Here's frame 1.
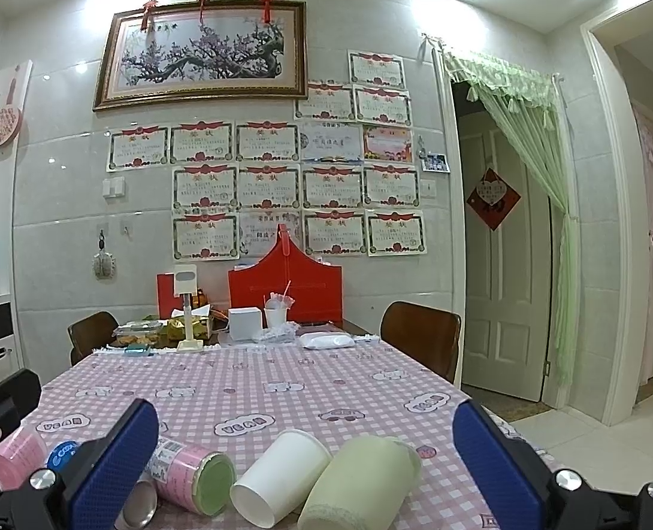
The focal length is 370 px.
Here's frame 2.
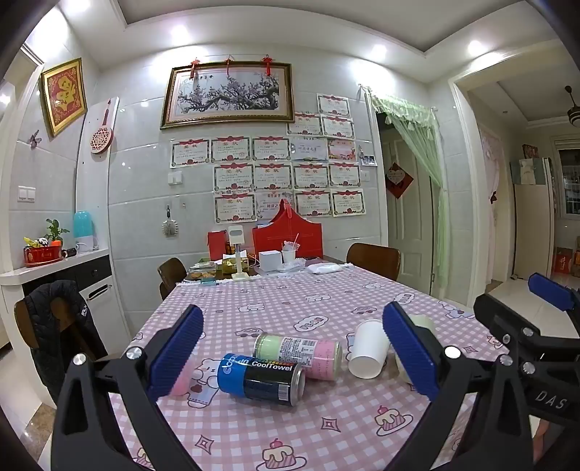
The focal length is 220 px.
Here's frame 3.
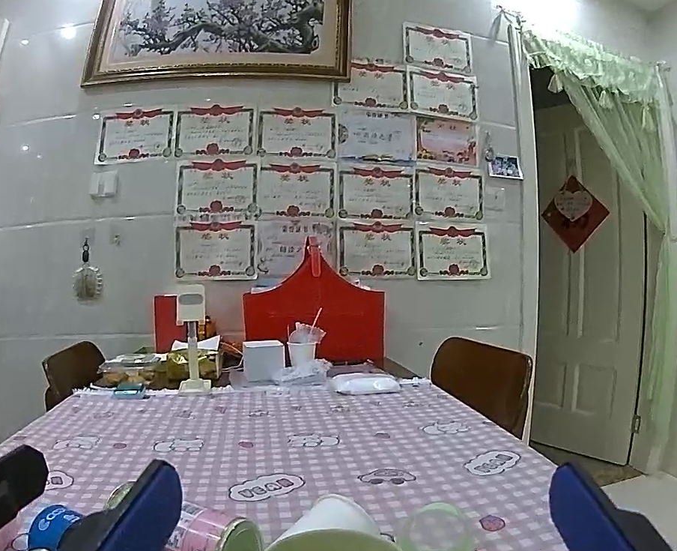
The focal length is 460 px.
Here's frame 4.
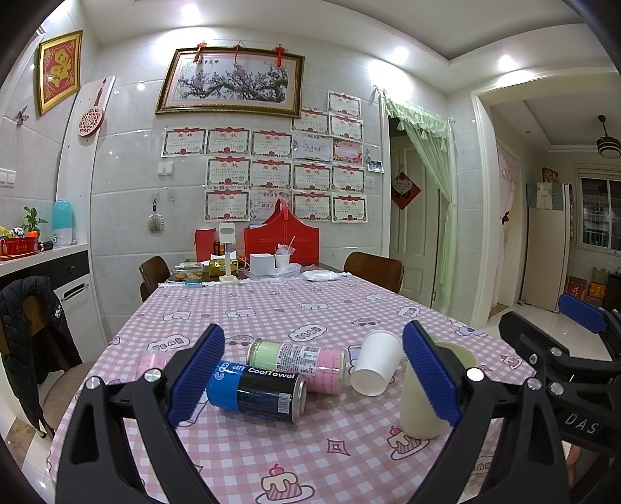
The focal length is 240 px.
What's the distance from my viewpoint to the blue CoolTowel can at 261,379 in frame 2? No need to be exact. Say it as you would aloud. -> twenty-five centimetres
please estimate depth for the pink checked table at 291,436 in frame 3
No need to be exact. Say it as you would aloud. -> sixty-nine centimetres
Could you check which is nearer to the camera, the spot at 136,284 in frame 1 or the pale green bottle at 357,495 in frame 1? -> the pale green bottle at 357,495 in frame 1
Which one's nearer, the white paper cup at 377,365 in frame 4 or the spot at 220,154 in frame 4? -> the white paper cup at 377,365 in frame 4
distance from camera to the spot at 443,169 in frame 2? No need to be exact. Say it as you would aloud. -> one hundred eighty-four centimetres
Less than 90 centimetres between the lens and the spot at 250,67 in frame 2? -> no
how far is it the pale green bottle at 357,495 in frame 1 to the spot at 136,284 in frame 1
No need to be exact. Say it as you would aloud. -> one hundred forty-one centimetres
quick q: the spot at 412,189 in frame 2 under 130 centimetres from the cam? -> no
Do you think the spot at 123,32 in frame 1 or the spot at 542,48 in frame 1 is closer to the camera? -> the spot at 123,32 in frame 1
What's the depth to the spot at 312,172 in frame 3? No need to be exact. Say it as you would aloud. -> one hundred fifty-four centimetres
